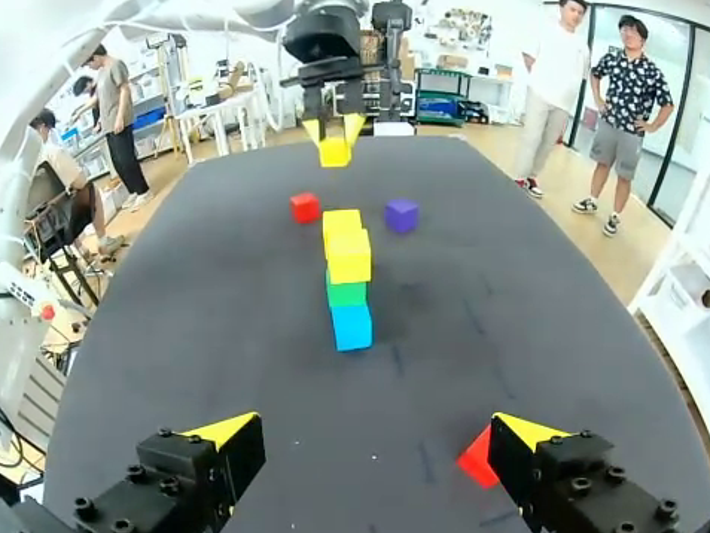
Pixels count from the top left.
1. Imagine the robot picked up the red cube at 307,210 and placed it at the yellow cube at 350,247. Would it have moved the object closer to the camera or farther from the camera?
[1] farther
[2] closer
[2] closer
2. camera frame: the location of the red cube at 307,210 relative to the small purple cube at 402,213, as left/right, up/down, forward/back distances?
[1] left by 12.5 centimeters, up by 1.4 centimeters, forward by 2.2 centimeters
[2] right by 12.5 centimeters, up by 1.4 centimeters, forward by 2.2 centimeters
[1] left by 12.5 centimeters, up by 1.4 centimeters, forward by 2.2 centimeters
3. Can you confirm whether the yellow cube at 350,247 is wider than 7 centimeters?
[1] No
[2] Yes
[1] No
